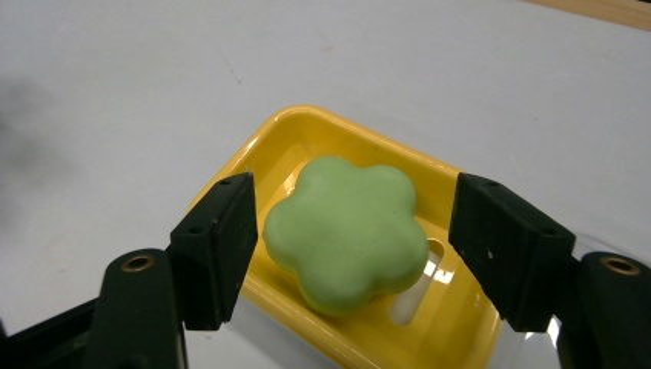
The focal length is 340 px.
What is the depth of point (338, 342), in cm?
11.4
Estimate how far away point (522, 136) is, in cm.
19.7
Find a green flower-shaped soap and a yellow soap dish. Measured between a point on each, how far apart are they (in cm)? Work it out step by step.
Green flower-shaped soap: pixel (344, 234), depth ~ 12.3 cm
Yellow soap dish: pixel (444, 337), depth ~ 13.3 cm
Offset across the image ~ 5.9 cm
Depth offset = 13.3 - 12.3 = 1.0 cm
Straight-line distance = sqrt(offset across the image**2 + depth offset**2) = sqrt(5.9**2 + 1.0**2) = 6.0 cm
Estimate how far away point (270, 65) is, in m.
0.245
